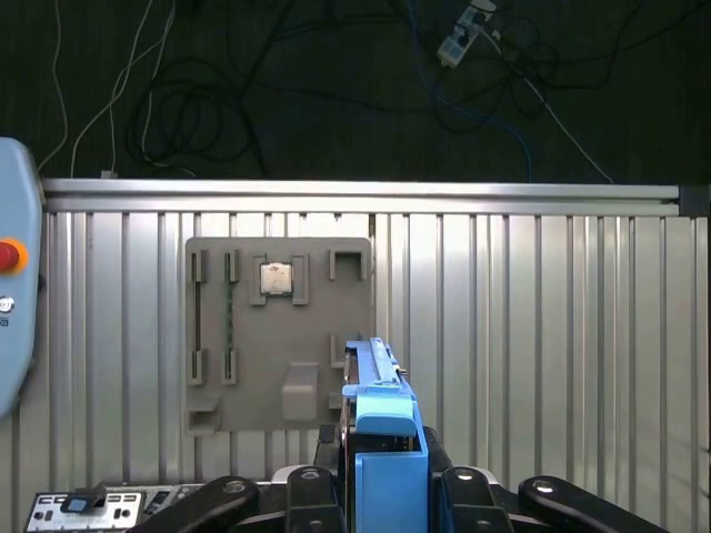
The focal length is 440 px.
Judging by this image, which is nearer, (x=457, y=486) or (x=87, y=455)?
(x=457, y=486)

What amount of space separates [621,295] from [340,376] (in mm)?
355

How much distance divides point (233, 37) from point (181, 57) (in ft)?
0.553

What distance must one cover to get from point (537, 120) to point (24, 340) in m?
1.413

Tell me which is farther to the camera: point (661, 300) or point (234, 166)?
point (234, 166)

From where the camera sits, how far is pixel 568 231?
0.528m

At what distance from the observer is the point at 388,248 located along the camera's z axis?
1.685 feet

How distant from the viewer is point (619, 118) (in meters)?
1.391

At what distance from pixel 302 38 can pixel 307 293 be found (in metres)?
1.120

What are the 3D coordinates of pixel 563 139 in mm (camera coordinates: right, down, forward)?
(660, -422, 1383)

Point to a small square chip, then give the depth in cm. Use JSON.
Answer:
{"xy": [278, 278], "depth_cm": 48.3}

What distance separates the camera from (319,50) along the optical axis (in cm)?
133.0

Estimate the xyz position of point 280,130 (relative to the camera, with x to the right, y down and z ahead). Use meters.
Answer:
(-0.228, -0.430, 1.329)

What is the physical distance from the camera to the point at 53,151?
51.20 inches

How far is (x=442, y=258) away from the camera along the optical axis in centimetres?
51.8

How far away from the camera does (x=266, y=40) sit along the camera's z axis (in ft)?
4.336

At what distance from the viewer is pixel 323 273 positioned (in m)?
0.496

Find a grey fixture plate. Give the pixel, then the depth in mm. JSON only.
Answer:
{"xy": [278, 333], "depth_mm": 493}

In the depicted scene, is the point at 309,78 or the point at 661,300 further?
the point at 309,78

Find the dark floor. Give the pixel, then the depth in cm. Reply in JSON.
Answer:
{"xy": [334, 88], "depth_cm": 133.6}
